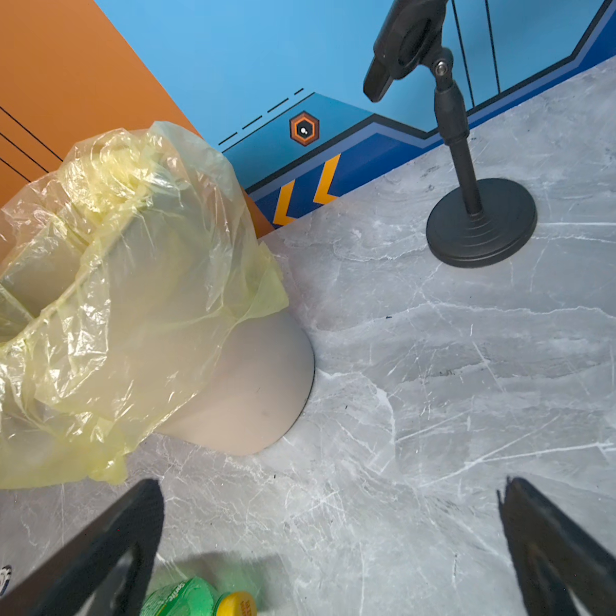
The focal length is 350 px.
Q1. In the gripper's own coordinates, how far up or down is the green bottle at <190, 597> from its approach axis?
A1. Move 24.3 cm down.

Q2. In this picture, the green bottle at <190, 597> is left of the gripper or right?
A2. Left, judging by the image.

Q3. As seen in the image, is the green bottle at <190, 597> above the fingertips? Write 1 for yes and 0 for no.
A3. 0.

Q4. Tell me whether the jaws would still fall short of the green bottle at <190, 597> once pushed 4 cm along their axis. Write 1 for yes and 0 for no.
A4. 1

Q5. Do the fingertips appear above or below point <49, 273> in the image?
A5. In the image, the fingertips are below point <49, 273>.

